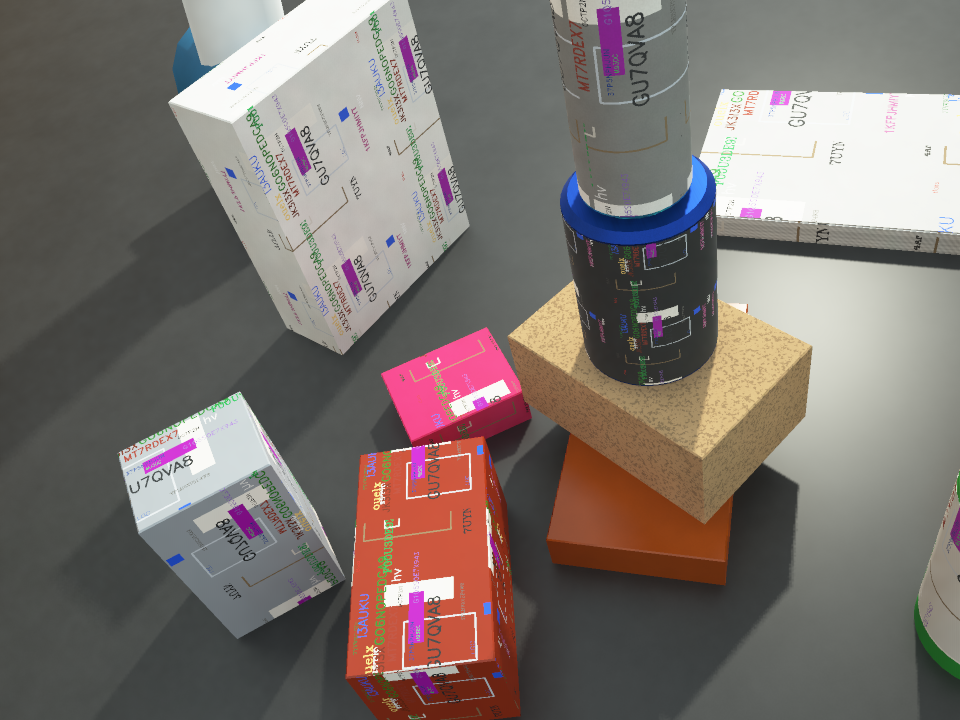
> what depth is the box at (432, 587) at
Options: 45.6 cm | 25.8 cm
45.6 cm
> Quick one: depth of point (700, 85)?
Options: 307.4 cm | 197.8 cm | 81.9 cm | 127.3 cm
81.9 cm
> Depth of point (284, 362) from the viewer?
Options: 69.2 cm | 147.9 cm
69.2 cm
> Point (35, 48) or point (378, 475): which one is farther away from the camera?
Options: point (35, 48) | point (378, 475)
point (35, 48)
